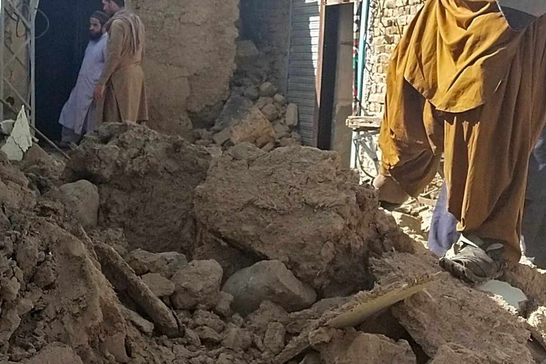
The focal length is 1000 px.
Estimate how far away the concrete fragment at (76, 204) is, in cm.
397.9
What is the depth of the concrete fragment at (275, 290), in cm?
344.5
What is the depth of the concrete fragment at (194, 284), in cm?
344.7
